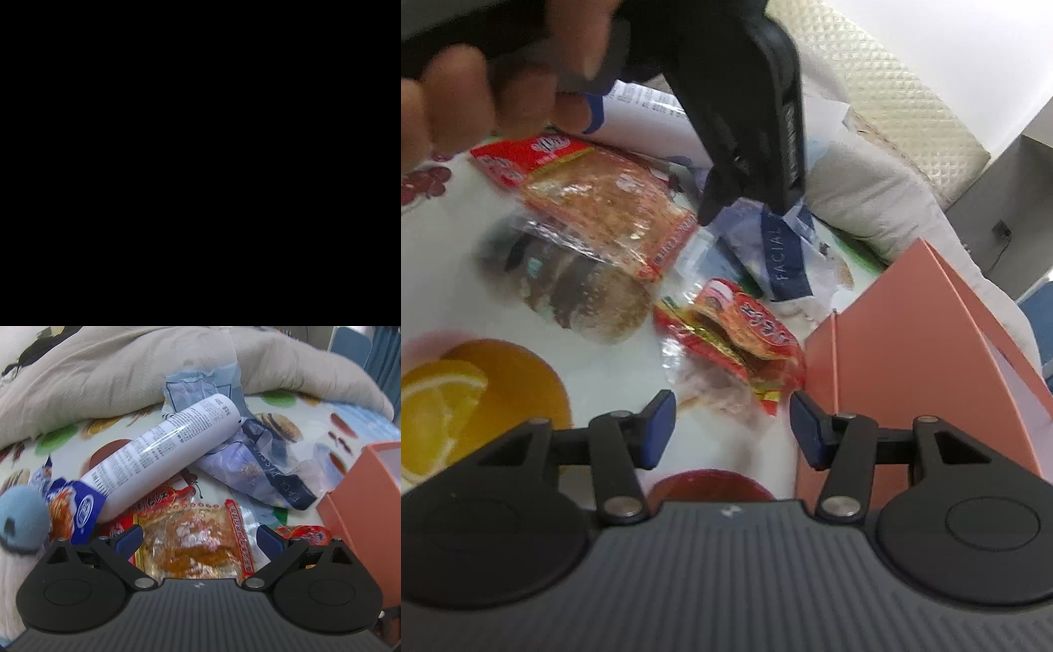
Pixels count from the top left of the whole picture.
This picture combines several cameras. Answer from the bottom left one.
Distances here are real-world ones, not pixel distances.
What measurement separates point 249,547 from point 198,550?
5.1 cm

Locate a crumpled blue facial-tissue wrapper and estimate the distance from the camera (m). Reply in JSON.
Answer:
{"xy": [263, 471], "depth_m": 0.188}

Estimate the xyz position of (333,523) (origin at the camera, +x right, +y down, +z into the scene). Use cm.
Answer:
(16.5, 5.0, 18.6)

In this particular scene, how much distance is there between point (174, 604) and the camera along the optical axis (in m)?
0.050

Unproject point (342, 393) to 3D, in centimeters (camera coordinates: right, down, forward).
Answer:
(40.9, -25.8, 37.7)

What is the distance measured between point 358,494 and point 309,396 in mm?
381

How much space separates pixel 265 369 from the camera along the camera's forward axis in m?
0.340

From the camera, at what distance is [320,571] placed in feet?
0.194

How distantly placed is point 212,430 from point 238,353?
0.226 metres

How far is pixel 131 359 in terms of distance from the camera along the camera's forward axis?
0.273 metres

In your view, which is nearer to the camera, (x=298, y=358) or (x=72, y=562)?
(x=72, y=562)

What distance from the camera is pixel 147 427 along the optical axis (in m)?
0.296

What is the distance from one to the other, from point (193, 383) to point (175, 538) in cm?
22.6

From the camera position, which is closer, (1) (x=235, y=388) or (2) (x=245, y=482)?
(2) (x=245, y=482)

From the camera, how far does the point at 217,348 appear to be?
0.872 feet

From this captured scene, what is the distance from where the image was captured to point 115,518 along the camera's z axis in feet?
0.644

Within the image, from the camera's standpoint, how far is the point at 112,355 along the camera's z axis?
279mm

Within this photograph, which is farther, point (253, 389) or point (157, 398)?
point (253, 389)
